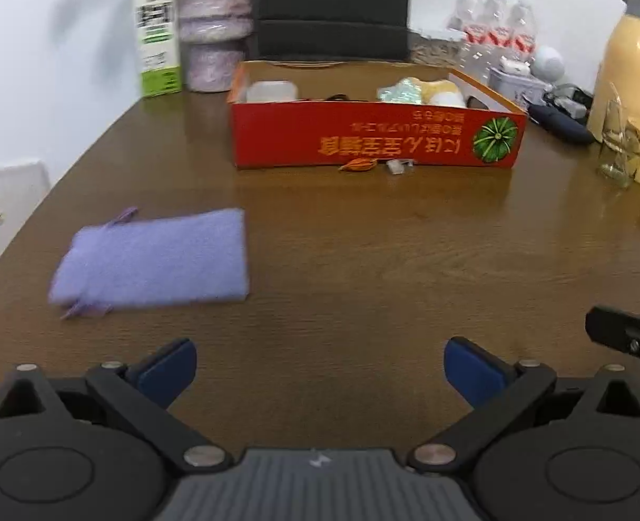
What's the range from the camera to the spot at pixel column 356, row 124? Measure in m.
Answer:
Maybe 0.370 m.
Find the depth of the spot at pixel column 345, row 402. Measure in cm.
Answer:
It's roughly 19.7 cm from the lens.
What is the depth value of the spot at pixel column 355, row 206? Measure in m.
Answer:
About 0.342 m from the camera.
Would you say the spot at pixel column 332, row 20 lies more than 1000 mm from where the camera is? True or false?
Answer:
False.
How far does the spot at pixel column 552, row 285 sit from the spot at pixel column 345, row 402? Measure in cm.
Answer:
Best guess: 19.1 cm.
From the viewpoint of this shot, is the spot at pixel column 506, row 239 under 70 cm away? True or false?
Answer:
True.
